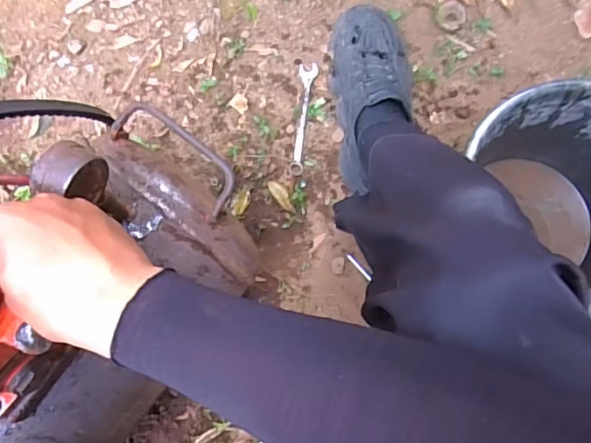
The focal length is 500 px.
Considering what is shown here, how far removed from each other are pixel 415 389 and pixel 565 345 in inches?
4.18

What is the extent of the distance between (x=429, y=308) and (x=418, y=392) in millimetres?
82

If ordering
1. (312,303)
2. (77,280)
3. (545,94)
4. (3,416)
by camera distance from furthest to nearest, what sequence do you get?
(312,303) > (545,94) > (3,416) > (77,280)

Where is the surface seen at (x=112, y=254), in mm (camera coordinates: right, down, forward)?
(-106, 19, 287)

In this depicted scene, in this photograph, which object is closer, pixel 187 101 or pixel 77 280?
pixel 77 280

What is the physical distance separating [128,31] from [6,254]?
0.621 m

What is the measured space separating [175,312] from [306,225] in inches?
19.95

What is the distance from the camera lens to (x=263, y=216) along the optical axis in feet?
2.485

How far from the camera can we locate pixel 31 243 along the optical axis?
0.907 feet

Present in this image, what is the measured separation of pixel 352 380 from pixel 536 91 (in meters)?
0.471

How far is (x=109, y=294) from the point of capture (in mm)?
270

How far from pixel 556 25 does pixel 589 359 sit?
2.200 ft

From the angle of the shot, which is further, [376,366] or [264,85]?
[264,85]

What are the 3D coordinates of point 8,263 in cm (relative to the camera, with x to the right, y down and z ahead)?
(-16.0, 2.4, 27.4)

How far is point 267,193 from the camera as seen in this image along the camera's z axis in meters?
0.759

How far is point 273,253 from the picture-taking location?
75.4 centimetres

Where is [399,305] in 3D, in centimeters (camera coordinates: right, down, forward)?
(6.3, 5.1, 31.0)

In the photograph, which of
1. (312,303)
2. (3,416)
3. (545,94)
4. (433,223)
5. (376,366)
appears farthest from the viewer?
(312,303)

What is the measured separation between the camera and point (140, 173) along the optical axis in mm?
467

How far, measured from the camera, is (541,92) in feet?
1.878

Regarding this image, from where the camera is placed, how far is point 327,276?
0.751 meters

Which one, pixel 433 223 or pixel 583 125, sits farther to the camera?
pixel 583 125

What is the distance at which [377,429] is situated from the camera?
219 mm
